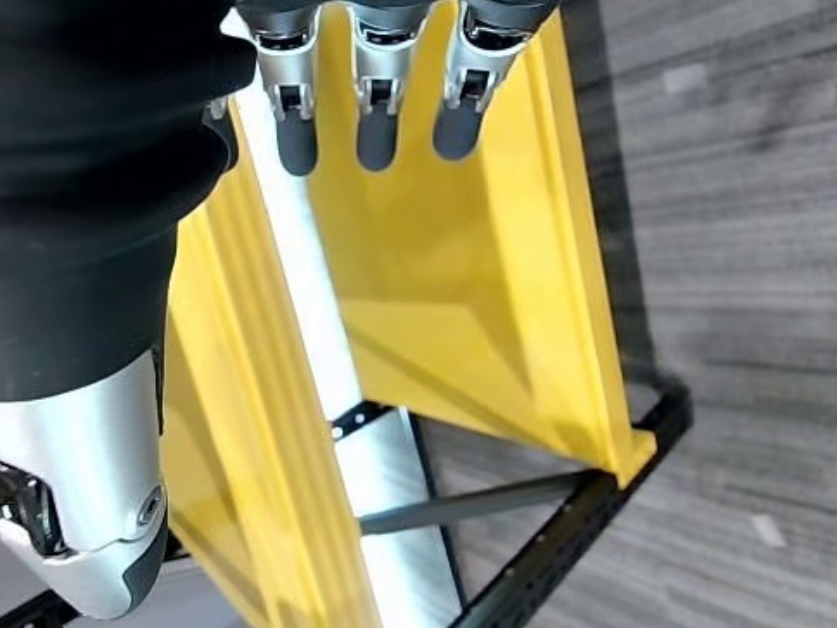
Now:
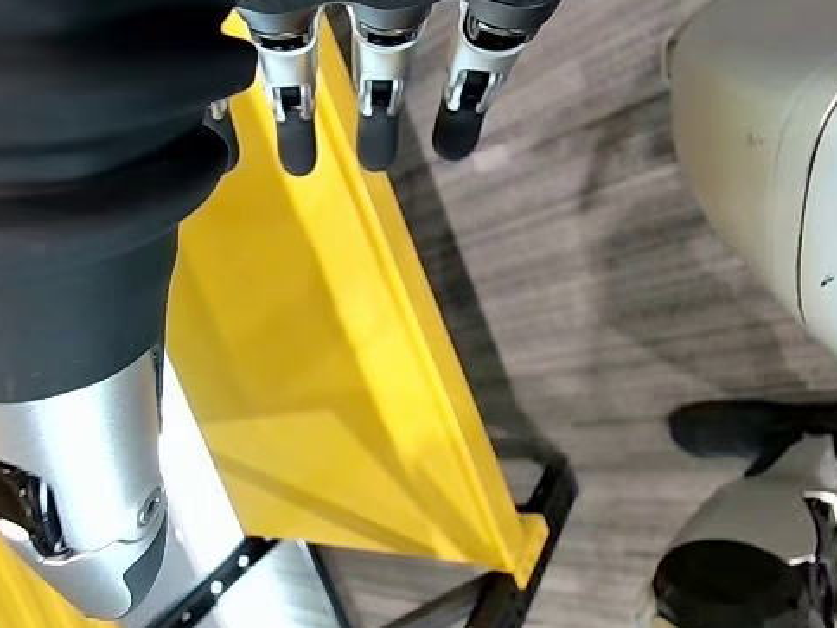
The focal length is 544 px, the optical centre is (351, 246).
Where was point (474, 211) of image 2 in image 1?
[651, 134]
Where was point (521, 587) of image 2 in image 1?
[621, 487]
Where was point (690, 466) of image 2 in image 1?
[821, 419]
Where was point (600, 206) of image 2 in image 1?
[789, 147]
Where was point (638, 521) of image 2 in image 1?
[751, 461]
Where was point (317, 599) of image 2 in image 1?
[411, 465]
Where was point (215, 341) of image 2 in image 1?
[363, 227]
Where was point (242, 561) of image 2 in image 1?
[359, 418]
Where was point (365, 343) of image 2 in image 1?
[515, 248]
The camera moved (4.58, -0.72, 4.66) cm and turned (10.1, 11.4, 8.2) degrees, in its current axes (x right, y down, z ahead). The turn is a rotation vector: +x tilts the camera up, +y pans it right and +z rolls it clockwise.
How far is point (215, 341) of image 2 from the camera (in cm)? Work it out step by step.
In image 1: (363, 227)
Lens distortion: small
Corrected for the turn = (363, 227) rotated by (-10.1, -11.4, -8.2) degrees = (258, 330)
Shift in x = 258 - 215 = 43 px
Pixels from centre = 258 - 351 = -93 px
Depth = (focal length · move right - pixels from centre · move ahead) / shift = (544 · 4.58 - (-93) · 4.66) / 43 = (2491.52 - (-433.38)) / 43 = 2924.9 / 43 = 68.0 cm
